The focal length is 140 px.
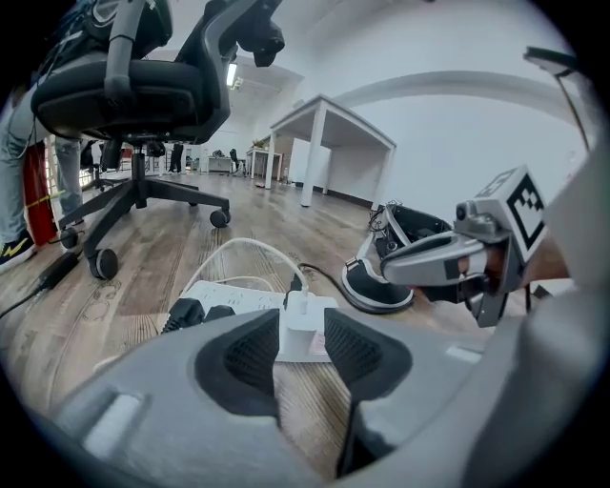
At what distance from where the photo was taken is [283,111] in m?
3.194

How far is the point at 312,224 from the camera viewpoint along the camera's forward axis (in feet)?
2.108

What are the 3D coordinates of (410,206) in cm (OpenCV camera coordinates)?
(100.3, -33.2, 117.6)

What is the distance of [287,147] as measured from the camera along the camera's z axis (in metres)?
3.142

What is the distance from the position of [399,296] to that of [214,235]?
1.616 ft

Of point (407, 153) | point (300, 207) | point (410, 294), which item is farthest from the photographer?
point (407, 153)

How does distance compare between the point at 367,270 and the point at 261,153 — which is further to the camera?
the point at 261,153

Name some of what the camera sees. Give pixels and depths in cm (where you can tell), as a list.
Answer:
- strip (238,296): 18.4 cm
- office chair (123,87)
- white charger (306,328): 10.9 cm
- white table (323,124)

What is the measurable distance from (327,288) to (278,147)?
4.204 metres

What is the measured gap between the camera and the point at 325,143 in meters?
1.740

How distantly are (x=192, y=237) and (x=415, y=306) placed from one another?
1.938 feet

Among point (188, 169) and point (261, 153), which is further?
point (188, 169)

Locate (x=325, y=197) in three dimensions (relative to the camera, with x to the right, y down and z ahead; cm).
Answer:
(24.5, -51.9, 167.2)

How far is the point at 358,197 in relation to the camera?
5.493ft

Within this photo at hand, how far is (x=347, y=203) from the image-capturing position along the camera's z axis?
5.279ft

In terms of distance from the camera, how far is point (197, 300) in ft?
0.457

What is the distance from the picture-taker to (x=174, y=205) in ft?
1.954

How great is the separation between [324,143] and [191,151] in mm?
5629
